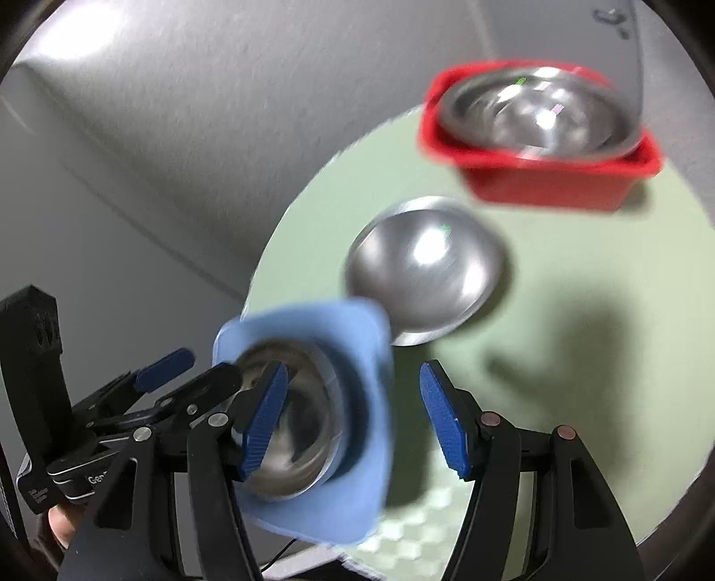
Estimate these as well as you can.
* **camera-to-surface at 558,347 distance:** 167 millimeters.
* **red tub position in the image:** 545,179
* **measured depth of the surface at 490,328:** 199 millimeters.
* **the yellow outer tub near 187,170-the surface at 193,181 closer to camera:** Yellow outer tub not visible.
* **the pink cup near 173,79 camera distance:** Pink cup not visible.
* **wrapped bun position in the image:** Can't see any wrapped bun.
